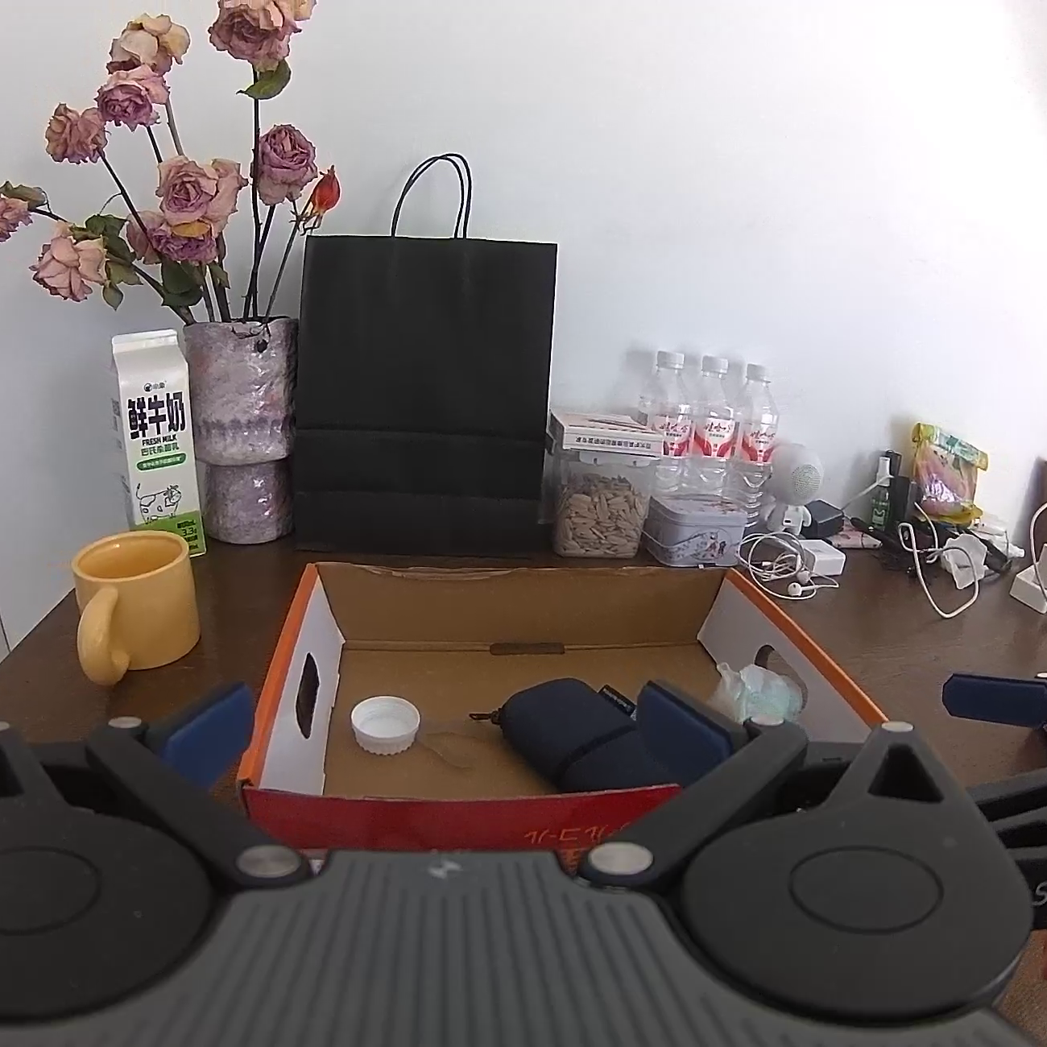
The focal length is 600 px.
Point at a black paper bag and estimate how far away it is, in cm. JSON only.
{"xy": [426, 402], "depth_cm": 58.7}
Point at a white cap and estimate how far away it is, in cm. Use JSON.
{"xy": [384, 725], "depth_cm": 34.5}
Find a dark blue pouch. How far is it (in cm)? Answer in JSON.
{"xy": [572, 729], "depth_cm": 32.3}
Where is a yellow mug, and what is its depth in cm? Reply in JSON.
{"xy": [136, 611], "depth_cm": 37.9}
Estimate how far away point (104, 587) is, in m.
0.36
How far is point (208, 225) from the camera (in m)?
0.43
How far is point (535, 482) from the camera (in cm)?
61.0
